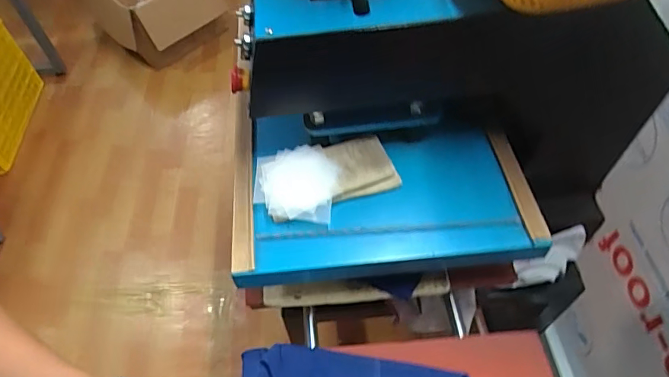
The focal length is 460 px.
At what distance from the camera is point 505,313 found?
3.026ft

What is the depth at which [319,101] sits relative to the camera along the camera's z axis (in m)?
0.613

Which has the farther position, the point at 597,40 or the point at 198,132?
the point at 198,132

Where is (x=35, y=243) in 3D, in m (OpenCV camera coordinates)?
(-1.178, 0.218, 1.729)

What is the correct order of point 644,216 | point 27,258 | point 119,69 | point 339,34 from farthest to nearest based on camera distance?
point 119,69
point 27,258
point 644,216
point 339,34

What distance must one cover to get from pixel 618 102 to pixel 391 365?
0.481 metres

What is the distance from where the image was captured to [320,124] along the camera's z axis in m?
0.650

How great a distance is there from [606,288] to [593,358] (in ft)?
0.556

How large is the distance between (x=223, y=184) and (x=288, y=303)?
1228 millimetres

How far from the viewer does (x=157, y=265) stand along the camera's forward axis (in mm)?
1543

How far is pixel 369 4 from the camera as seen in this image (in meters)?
0.537

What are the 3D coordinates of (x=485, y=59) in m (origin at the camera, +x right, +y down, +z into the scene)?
(0.186, -0.161, 0.593)

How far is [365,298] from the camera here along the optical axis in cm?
67.5

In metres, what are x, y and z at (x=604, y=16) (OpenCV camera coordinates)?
(0.309, -0.198, 0.558)

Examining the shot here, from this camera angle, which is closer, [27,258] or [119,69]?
[27,258]

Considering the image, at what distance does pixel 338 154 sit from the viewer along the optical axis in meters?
0.674

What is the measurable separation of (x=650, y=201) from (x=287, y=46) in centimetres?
74.6

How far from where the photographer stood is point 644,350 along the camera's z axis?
3.435 feet

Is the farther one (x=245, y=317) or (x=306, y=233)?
(x=245, y=317)

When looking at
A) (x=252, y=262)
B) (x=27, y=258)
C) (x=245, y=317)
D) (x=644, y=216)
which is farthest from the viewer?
(x=27, y=258)

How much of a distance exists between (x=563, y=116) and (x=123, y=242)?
1.430 metres

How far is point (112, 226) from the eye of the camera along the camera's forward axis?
178.0 centimetres

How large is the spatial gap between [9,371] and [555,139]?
0.747m
